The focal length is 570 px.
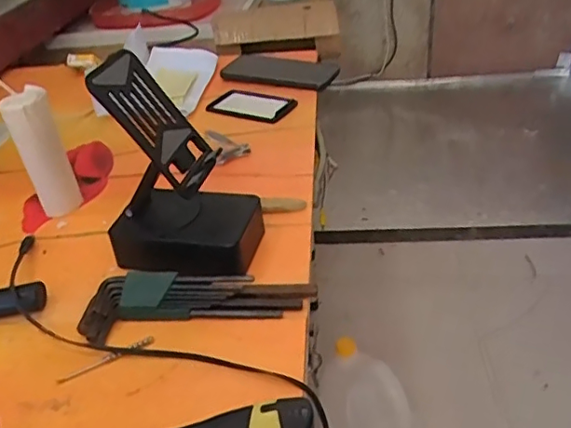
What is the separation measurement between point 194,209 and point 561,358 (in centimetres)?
86.7

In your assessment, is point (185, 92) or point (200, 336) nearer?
point (200, 336)

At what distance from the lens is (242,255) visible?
1.642ft

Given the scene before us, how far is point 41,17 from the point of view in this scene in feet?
3.356

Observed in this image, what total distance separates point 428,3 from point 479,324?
1366 millimetres

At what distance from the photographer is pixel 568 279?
118.4 centimetres

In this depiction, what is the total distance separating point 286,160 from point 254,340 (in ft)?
0.900

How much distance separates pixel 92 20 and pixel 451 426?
107.4 cm

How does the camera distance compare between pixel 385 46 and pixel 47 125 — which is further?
pixel 385 46

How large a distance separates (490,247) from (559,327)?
25.1cm

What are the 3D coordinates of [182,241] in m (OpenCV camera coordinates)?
(-0.089, 0.024, 0.486)

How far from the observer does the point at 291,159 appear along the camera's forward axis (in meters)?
0.637

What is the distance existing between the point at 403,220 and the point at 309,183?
0.841 m

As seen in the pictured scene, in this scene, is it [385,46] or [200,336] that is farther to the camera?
[385,46]

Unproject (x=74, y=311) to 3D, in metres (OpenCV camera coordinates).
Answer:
(-0.170, 0.079, 0.458)

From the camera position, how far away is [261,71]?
2.711 ft

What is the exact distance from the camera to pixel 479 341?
110.4cm

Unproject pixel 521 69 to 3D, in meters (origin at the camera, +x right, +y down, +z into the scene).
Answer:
(0.808, -0.496, 1.940)

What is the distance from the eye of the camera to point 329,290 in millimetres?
1188

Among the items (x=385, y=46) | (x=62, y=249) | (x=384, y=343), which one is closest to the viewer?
(x=62, y=249)

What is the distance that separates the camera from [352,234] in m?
1.420

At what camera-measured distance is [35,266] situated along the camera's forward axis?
20.40 inches

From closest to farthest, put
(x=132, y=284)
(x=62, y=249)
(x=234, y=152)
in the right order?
(x=132, y=284), (x=62, y=249), (x=234, y=152)
